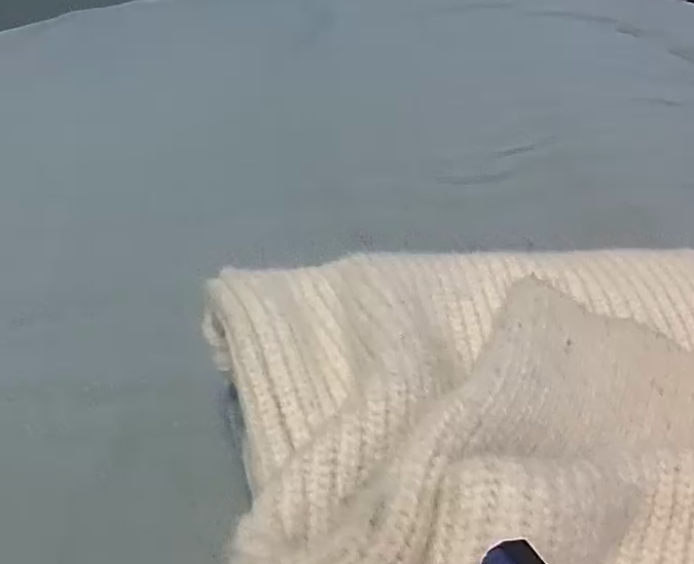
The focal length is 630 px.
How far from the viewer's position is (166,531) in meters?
0.261

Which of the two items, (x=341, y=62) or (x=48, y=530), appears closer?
(x=48, y=530)

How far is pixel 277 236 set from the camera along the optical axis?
0.396 m

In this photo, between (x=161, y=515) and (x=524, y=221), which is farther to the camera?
(x=524, y=221)

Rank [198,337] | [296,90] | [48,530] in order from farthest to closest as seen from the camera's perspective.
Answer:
[296,90], [198,337], [48,530]

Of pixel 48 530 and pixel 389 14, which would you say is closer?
pixel 48 530

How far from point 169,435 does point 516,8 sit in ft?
2.055

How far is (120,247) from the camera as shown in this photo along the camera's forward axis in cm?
38.8

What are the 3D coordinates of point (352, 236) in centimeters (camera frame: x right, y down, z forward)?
(0.4, -2.8, 39.6)

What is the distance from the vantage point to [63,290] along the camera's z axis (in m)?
0.361

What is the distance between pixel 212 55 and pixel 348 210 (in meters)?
0.263

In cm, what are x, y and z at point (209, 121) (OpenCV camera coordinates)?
(-10.7, -13.1, 48.8)

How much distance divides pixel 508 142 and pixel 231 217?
0.223 meters

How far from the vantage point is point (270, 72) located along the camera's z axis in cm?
54.6

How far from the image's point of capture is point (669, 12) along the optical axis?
74.1 centimetres

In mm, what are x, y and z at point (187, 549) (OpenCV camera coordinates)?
(-68, 119, 256)

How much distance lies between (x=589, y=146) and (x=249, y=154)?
273mm

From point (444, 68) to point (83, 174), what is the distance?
1.089 ft

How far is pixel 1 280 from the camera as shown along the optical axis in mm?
365

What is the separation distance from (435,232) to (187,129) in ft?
0.718

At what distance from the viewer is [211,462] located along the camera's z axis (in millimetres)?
286

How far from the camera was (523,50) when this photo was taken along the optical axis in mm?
597

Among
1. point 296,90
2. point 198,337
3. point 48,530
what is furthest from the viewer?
point 296,90
